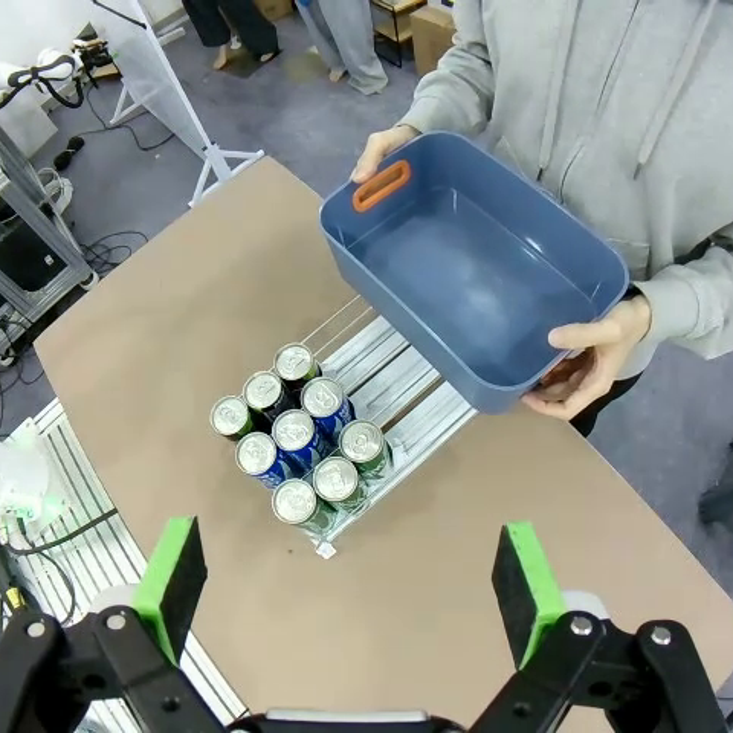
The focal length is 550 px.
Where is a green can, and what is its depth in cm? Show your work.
Position in the image: (298, 507)
Opposite edges: (289, 522), (315, 494)
Apparent size = √((315 − 289)² + (522 − 494)²) = 38 px
Physical size ≈ 4.4 cm
Distance = focal length × physical size ÷ apparent size = 550 × 4.4 ÷ 38 = 63.7 cm
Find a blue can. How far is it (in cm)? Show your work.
Position in the image: (326, 400)
Opposite edges: (314, 419), (346, 396)
Apparent size = √((346 − 314)² + (419 − 396)²) = 39 px
Physical size ≈ 4.8 cm
Distance = focal length × physical size ÷ apparent size = 550 × 4.8 ÷ 39 = 67.7 cm
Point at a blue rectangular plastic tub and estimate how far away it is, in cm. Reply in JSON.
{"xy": [474, 263], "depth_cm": 59.9}
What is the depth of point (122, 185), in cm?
232.8
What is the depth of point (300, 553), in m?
0.730
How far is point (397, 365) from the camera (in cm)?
80.1
